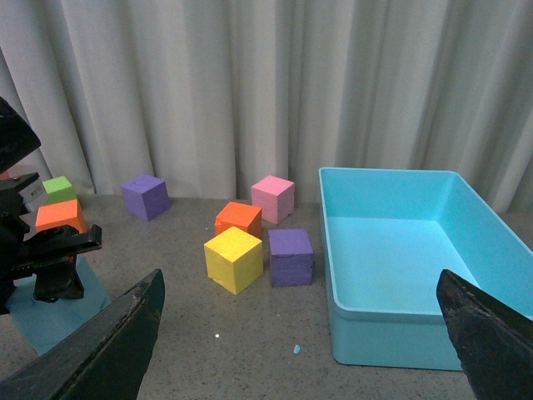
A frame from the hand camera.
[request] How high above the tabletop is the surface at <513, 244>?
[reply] Approximately 0.091m
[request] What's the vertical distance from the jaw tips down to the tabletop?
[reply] Approximately 0.277m
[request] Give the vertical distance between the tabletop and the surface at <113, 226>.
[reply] Approximately 0.000m
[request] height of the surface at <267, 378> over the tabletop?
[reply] Approximately 0.000m
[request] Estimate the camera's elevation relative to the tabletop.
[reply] Approximately 0.348m
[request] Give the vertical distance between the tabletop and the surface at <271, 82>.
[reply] Approximately 0.234m
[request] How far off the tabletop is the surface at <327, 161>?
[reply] Approximately 0.077m
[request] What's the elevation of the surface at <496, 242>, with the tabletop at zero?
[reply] Approximately 0.075m
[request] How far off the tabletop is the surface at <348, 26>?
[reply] Approximately 0.323m
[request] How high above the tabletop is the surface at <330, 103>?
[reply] Approximately 0.192m
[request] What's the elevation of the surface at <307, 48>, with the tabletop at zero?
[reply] Approximately 0.284m
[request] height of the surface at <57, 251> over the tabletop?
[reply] Approximately 0.181m
